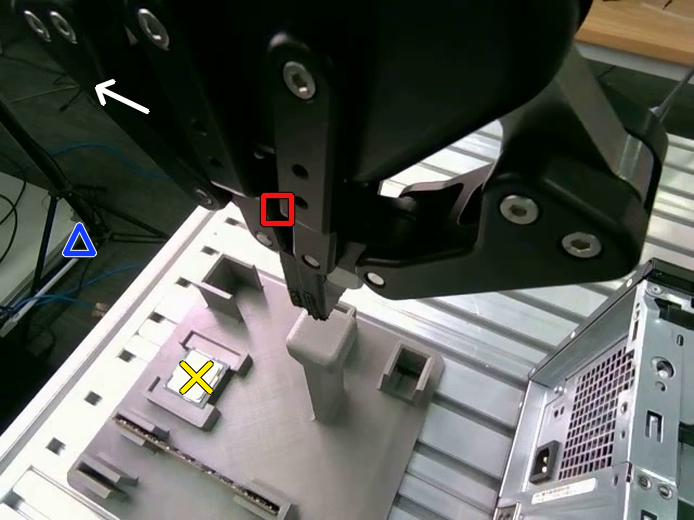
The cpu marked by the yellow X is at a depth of 0.330 m.
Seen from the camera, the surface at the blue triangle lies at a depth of 1.341 m.
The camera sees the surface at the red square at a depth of 0.118 m.
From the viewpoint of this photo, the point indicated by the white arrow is 0.092 m away.
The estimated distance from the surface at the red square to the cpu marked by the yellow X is 0.255 m.
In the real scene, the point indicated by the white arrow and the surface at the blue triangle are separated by 1.480 m, point to point.
